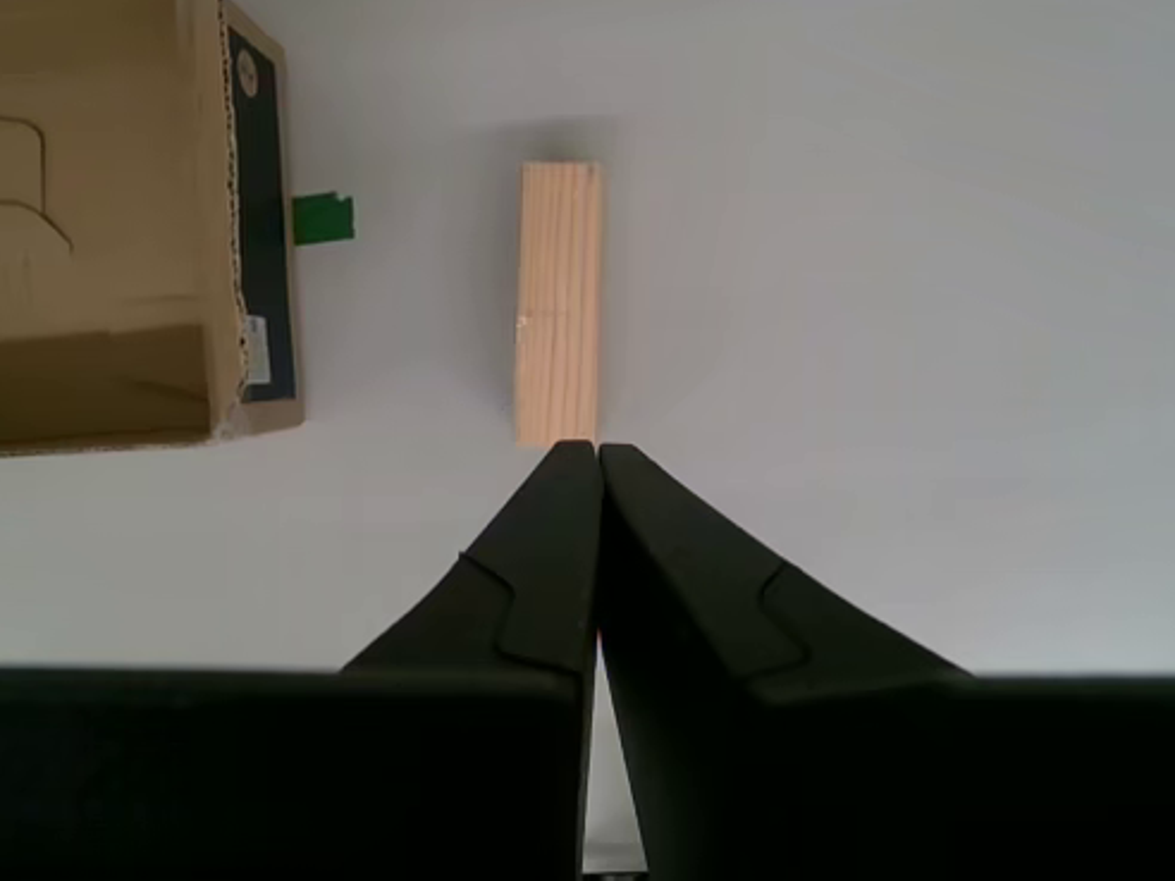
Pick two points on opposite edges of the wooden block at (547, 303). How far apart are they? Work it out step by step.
Physical size ≈ 3.4 cm
Edge pixels: (519, 303), (598, 305)
Size in the image = √((598 − 519)² + (305 − 303)²) = 79 px
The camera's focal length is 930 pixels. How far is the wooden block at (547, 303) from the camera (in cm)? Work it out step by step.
Depth = focal length × physical size ÷ size in the image = 930 × 3.4 ÷ 79 = 40.0 cm
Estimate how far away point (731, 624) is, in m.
0.064
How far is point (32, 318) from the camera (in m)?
0.497
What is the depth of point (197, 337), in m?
0.486
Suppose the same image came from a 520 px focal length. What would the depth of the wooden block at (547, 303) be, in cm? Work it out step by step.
Depth = focal length × physical size ÷ size in the image = 520 × 3.4 ÷ 79 = 22.4 cm
